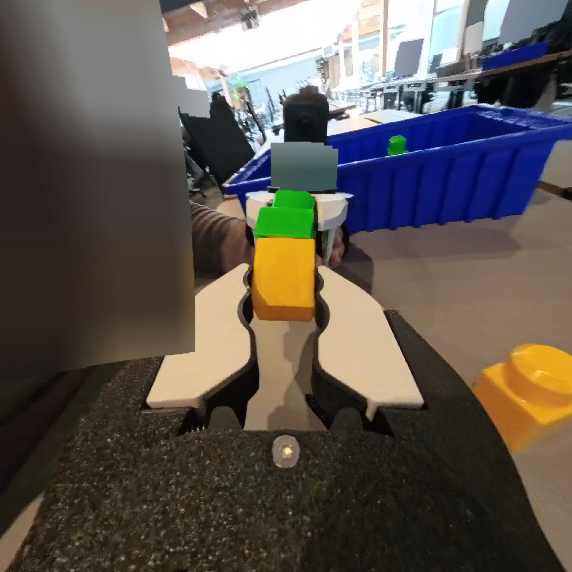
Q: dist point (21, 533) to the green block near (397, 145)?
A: 63.0 cm.
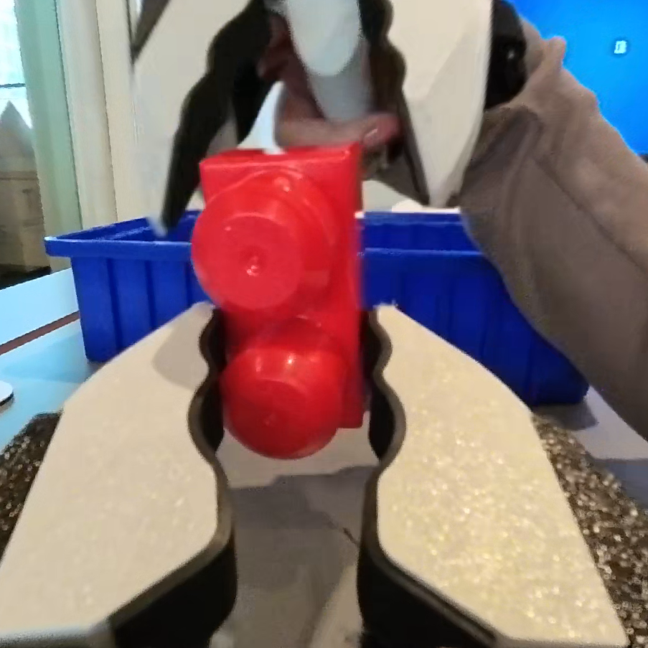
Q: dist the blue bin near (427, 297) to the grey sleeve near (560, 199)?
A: 14.1 cm.
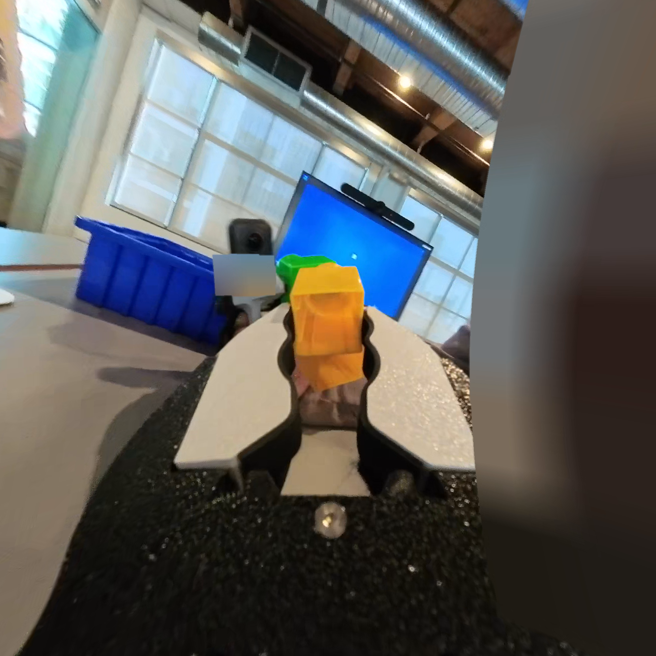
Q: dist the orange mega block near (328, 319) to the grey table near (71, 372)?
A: 23.1 cm.
